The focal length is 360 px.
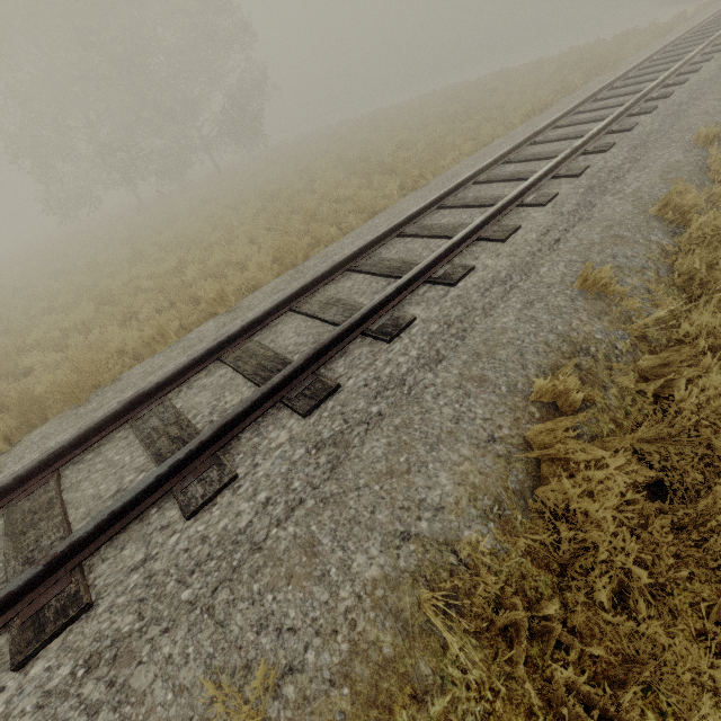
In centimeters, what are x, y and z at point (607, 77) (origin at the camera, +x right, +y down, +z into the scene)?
(907, -1040, 1323)

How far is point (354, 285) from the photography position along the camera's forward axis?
17.4 ft

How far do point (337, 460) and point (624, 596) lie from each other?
2095mm

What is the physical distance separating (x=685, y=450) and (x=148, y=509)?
417 centimetres

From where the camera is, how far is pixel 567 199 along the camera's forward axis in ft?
18.0

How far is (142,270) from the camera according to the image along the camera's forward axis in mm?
10492

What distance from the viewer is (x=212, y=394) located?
414 cm

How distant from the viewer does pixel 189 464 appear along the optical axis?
3.21m

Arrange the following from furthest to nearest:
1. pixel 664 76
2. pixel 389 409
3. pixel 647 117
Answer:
pixel 664 76 → pixel 647 117 → pixel 389 409

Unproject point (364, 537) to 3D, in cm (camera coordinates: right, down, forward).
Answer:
(3, 122, 248)

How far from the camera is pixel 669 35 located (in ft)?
55.4

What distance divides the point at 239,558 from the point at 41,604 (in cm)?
142

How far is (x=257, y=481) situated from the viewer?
295cm

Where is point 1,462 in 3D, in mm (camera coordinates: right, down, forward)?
(-4627, 1315, 4648)

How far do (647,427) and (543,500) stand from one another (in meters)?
1.14

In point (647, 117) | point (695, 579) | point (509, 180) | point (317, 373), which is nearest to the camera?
point (695, 579)

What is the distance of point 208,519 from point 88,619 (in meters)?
0.91

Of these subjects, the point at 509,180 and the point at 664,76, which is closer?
the point at 509,180

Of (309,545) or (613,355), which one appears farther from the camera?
(613,355)

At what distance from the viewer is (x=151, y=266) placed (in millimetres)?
10664

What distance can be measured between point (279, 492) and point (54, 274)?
57.5ft

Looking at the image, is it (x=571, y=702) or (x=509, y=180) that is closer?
(x=571, y=702)
